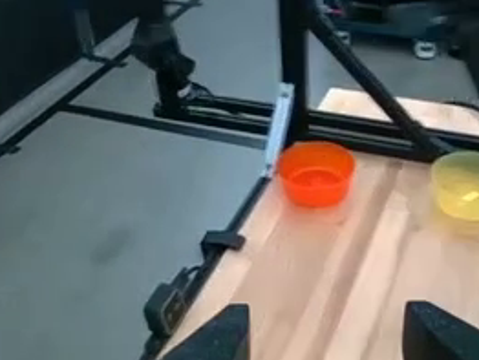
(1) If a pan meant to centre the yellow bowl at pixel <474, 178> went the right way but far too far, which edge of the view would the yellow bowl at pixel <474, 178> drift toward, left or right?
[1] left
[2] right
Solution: 1
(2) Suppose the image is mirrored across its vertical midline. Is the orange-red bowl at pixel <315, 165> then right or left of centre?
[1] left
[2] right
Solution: 1
